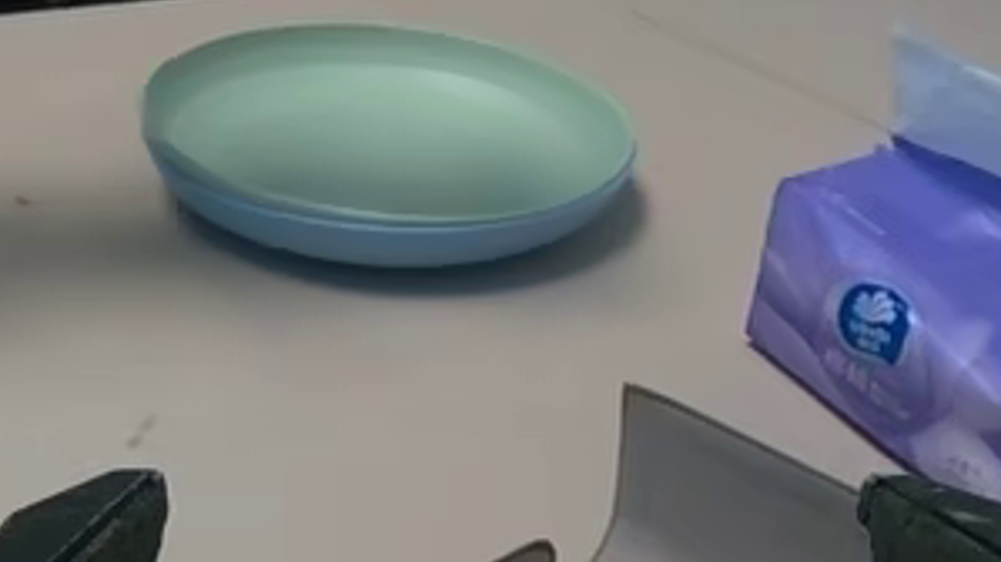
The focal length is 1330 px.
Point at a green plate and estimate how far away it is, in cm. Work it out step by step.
Location: (346, 122)
Edge pixels: (145, 105), (636, 146)
Size in the image = √((636 − 145)² + (146 − 105)²) = 493 px
Real size ≈ 18.9 cm
Depth = focal length × real size ÷ size in the image = 1330 × 18.9 ÷ 493 = 51.0 cm
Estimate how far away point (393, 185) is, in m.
0.503
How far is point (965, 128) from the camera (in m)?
0.373
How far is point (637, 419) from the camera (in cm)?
30.6
